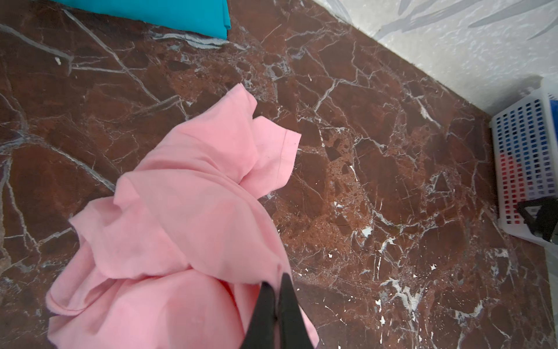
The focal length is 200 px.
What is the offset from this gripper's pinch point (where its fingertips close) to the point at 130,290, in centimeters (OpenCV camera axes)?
(-10.3, 2.6, 4.3)

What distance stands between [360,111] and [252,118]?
21.4 centimetres

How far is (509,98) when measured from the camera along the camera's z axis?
0.499 m

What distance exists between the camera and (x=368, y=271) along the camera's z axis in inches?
12.00

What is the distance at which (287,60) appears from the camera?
0.325 meters

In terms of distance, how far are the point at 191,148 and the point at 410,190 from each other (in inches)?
14.98

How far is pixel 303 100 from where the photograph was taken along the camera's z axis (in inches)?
12.67

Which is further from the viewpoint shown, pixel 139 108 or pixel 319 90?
pixel 319 90

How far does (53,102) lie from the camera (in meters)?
0.210

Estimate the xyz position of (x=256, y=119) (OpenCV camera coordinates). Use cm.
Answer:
(-3.1, -7.1, 27.4)

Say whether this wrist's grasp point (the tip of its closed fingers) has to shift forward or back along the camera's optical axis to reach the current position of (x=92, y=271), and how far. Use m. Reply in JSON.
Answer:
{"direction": "forward", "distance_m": 0.055}

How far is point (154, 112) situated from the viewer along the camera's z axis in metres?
0.242

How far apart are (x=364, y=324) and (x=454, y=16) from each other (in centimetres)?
54.0

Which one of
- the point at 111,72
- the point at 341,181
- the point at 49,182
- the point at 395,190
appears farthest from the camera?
the point at 395,190

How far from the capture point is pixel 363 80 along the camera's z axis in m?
0.379

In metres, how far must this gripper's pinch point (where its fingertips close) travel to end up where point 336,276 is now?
0.228

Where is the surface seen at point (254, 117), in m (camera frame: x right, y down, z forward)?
(-0.034, -0.077, 0.286)

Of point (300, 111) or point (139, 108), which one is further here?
point (300, 111)

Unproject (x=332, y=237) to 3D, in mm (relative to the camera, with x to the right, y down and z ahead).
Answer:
(83, 90, 294)

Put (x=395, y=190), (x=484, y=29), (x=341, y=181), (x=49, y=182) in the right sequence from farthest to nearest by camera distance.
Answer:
(x=484, y=29), (x=395, y=190), (x=341, y=181), (x=49, y=182)

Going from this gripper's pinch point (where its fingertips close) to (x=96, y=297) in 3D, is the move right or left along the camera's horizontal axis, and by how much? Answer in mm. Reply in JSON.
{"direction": "left", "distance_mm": 138}

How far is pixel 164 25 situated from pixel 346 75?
29.7 cm

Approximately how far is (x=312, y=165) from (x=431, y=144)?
0.295 metres

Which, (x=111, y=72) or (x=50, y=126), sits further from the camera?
(x=111, y=72)

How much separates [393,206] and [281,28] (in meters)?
0.348

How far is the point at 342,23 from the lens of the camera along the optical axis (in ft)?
1.270

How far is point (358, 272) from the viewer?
0.981 ft
